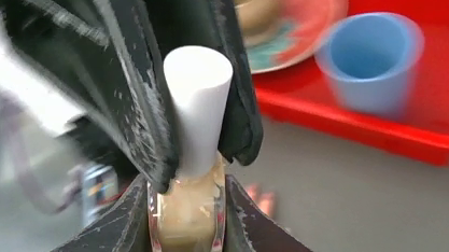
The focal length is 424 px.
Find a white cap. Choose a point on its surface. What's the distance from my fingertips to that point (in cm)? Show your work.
Where the fingertips would meet: at (189, 183), depth ≈ 14.9 cm
White cap: at (197, 112), depth ≈ 9.2 cm
Ahead = object depth - fingertip depth = 9.2 - 14.9 = -5.7 cm
Right of the fingertips ≈ 0.3 cm
Down from the fingertips ≈ -2.3 cm
Distance = √(ahead² + right² + down²) = √((-5.7)² + 0.3² + (-2.3)²) = 6.2 cm
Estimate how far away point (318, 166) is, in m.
0.508
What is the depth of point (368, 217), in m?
0.453
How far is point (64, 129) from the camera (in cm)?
48.2
